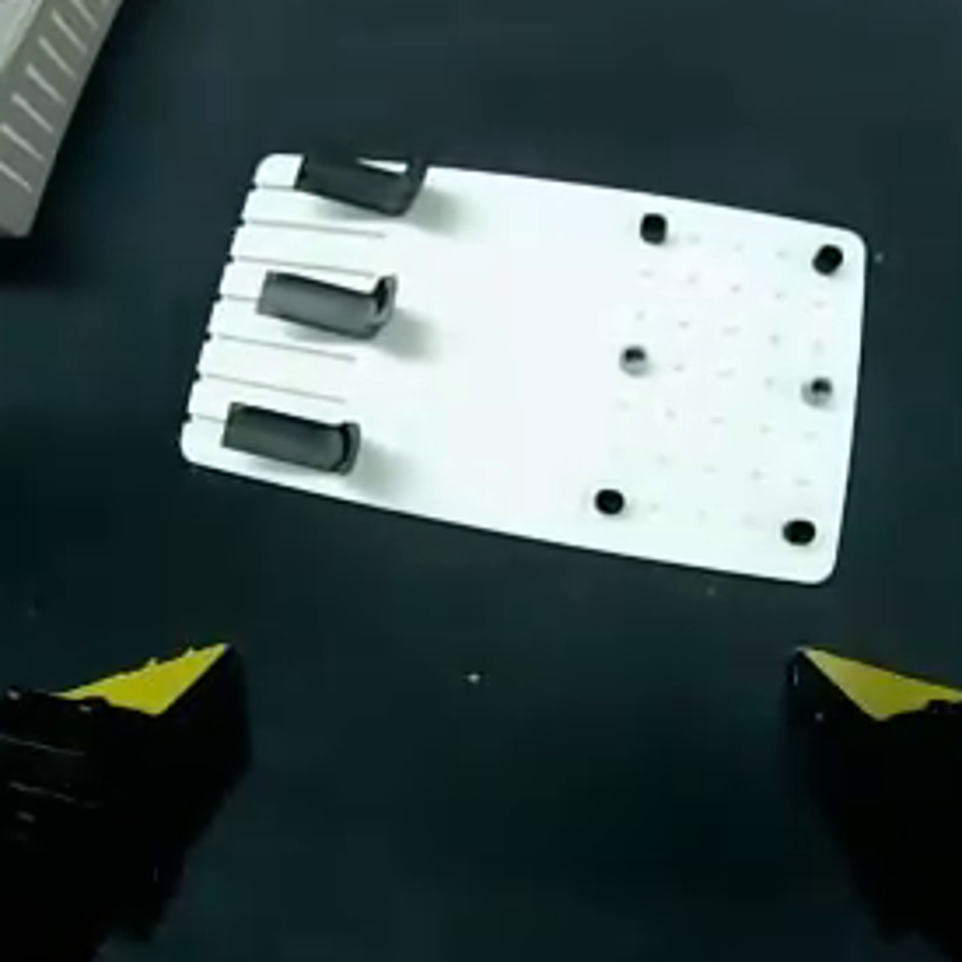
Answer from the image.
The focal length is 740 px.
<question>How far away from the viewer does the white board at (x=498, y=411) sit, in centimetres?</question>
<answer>31.4 cm</answer>
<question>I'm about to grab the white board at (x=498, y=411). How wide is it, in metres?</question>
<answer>0.159 m</answer>
